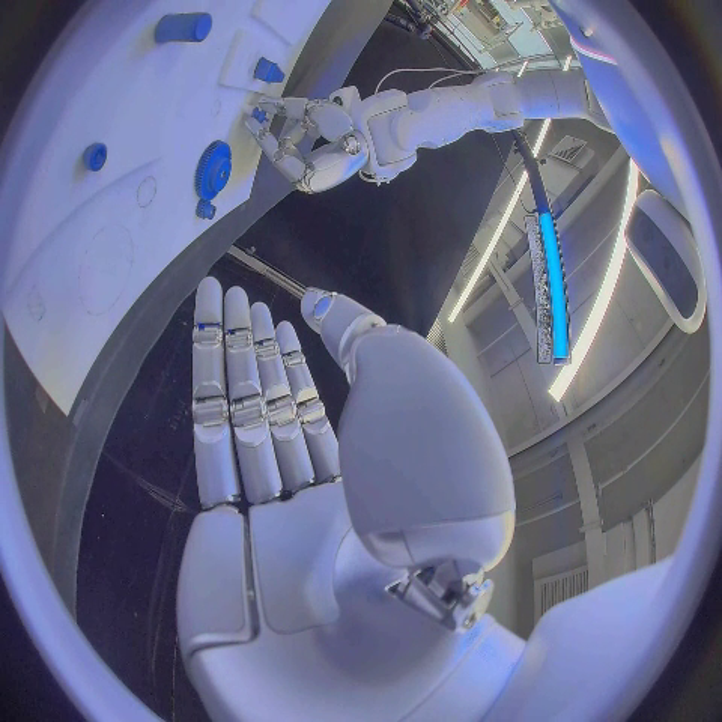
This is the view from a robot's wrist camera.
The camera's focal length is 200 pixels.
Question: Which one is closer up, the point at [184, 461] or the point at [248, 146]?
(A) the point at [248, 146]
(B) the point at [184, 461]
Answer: A

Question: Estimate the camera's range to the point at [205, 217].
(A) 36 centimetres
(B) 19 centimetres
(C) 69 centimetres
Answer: B

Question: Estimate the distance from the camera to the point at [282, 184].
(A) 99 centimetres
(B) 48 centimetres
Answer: B

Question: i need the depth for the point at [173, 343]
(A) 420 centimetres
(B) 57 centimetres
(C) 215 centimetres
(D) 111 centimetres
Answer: B

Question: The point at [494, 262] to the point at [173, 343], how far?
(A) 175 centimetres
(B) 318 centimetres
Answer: B

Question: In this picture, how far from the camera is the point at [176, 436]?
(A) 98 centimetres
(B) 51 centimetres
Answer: B

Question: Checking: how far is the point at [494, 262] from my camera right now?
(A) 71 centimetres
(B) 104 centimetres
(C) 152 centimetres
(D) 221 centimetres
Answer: D

